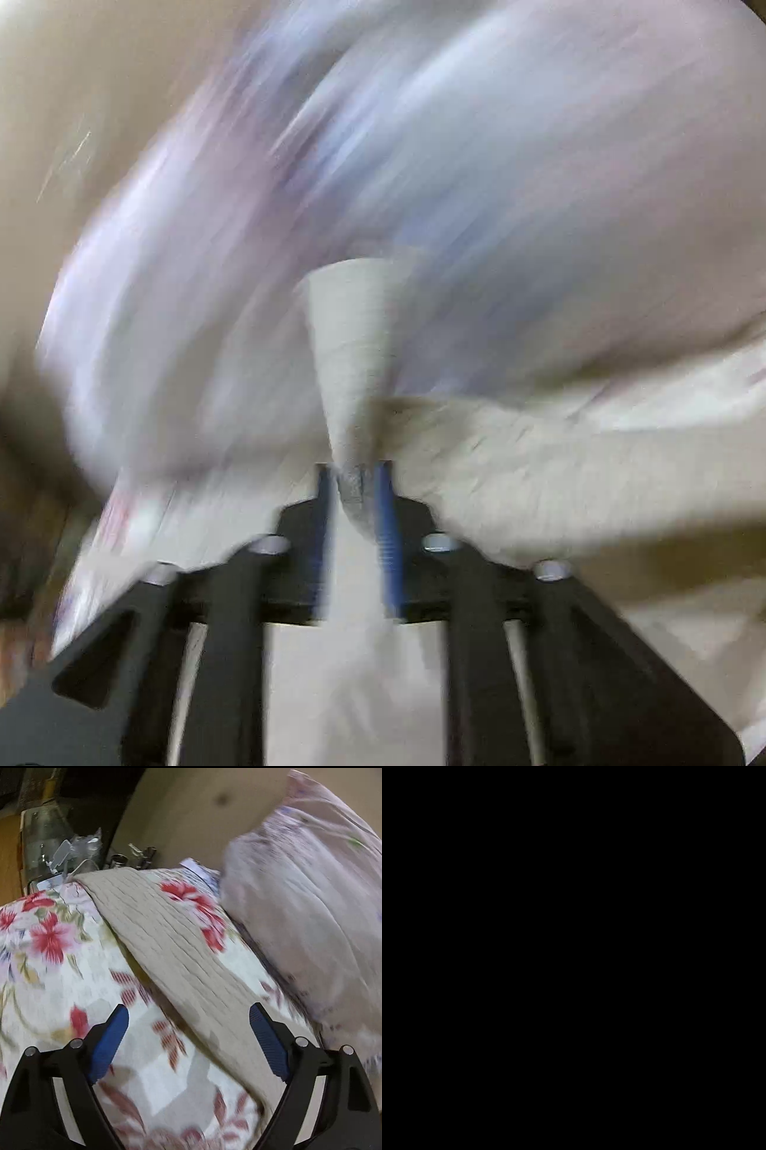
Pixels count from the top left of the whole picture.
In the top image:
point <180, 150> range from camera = 27.7 centimeters
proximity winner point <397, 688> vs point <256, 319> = Point <397, 688>
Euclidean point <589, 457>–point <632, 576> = 8.1 centimeters
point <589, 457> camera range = 22.3 centimeters
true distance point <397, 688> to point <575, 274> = 24.6 centimeters
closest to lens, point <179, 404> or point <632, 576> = Point <632, 576>
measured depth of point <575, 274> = 21.9 centimeters
